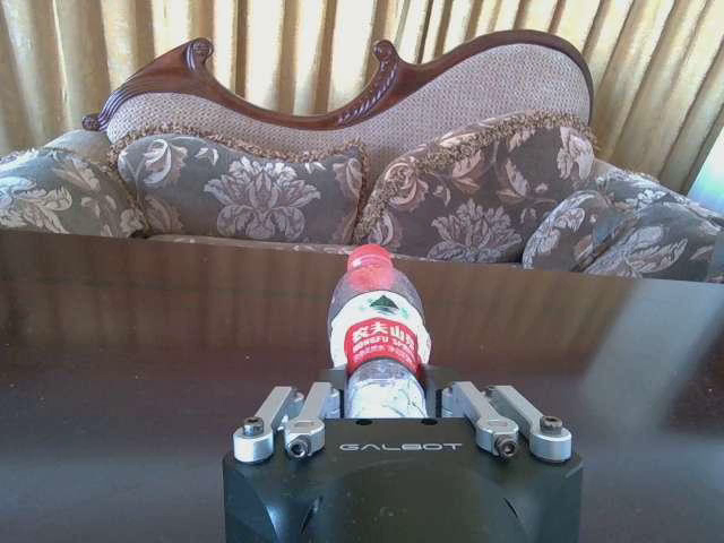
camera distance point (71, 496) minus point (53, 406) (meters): -0.036
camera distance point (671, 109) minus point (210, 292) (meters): 1.909
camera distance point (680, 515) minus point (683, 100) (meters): -1.984
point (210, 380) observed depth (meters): 0.256
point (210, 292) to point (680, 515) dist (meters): 0.314
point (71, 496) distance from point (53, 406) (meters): 0.056
